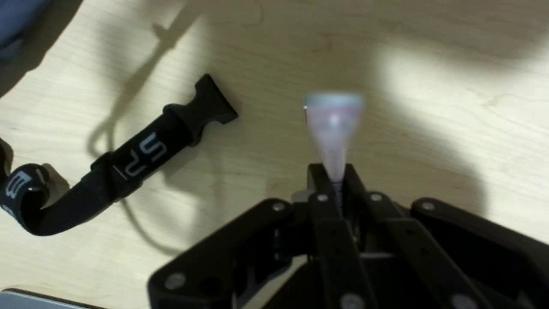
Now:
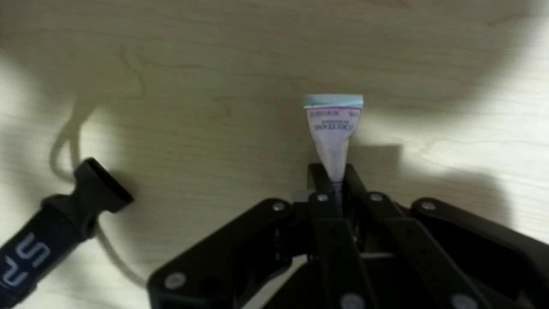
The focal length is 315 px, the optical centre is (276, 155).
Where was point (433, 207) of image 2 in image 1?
on the gripper
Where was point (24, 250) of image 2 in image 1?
[146, 146]
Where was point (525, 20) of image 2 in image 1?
out of view
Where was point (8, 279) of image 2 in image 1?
[129, 169]
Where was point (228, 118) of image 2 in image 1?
[329, 53]
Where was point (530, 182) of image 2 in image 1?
out of view
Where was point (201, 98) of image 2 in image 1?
[309, 32]
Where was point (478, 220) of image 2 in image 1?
on the gripper
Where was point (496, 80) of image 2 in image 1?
out of view
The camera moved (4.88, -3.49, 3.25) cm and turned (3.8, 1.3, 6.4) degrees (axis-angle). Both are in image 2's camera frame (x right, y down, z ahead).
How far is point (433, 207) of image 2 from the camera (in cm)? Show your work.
Match in image 1: it moves with the camera, so can't triangulate
Estimated depth ≈ 11.9 cm
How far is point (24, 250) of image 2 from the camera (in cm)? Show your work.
Match in image 1: (146, 146)
Lens distortion: small
With the camera's turn undone = (146, 146) rotated by (-3.8, -1.3, -6.4) degrees = (138, 182)
Disparity in x = 138 − 24 = 114 px
Pixels from centre = 138 − 276 = -138 px
Depth = (focal length × move right − pixels from centre × move ahead) / disparity = (315 × 4.88 − (-138) × 3.25) / 114 = (1537.2 − (-448.5)) / 114 = 1985.7 / 114 = 17.4 cm
